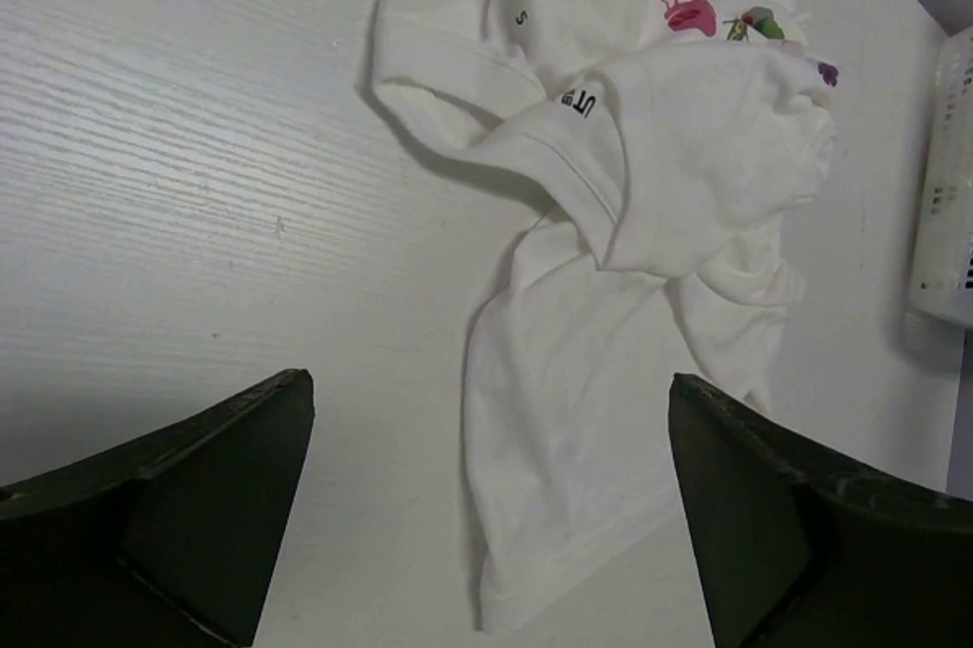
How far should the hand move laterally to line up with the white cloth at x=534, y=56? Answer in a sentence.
The lateral move that lines the hand up with the white cloth at x=534, y=56 is 1.6 cm right.
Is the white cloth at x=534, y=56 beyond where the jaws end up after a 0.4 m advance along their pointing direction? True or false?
false
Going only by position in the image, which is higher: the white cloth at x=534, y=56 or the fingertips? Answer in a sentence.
The white cloth at x=534, y=56 is higher in the image.
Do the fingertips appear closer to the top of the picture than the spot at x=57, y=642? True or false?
True.
